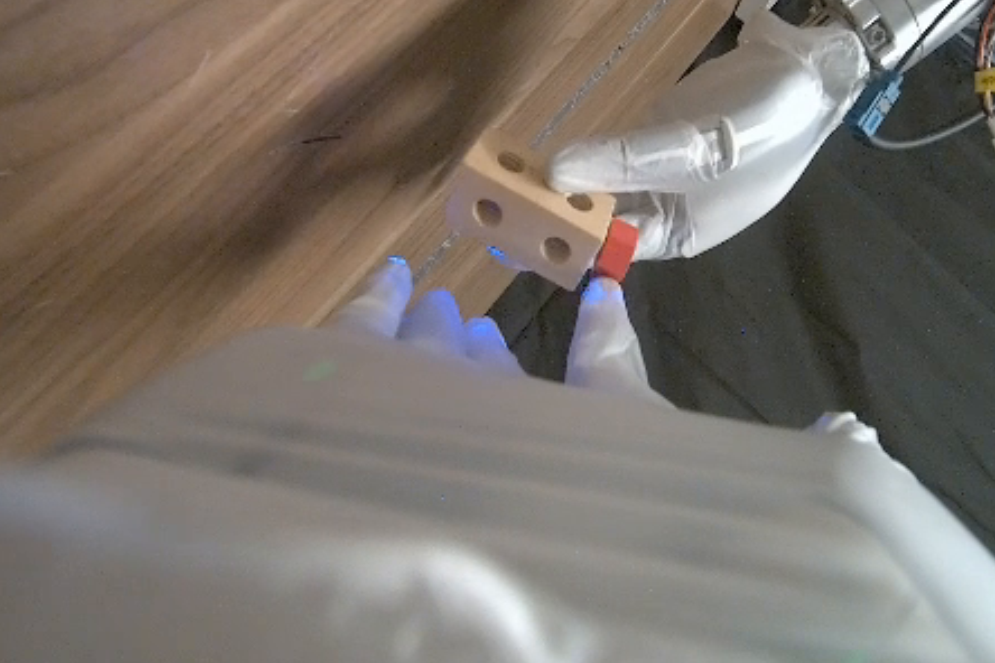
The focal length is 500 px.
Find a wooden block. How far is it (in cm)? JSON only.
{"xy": [545, 227], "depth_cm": 21.4}
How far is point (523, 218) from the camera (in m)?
0.21
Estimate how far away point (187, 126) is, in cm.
17.8
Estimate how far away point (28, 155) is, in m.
0.14
